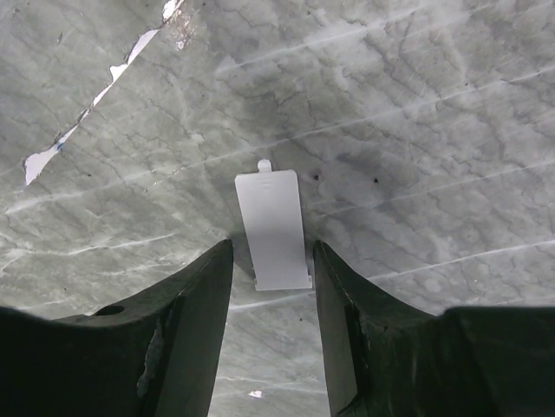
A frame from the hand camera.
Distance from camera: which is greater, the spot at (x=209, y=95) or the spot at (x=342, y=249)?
spot at (x=342, y=249)
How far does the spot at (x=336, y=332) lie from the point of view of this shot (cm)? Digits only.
8.1
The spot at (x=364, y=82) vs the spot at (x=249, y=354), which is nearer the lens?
spot at (x=364, y=82)
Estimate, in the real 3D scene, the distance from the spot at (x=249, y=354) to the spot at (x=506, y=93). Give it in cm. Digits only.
17.5
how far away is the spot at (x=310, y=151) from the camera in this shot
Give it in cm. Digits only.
12.6
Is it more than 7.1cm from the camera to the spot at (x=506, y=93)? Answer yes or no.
yes
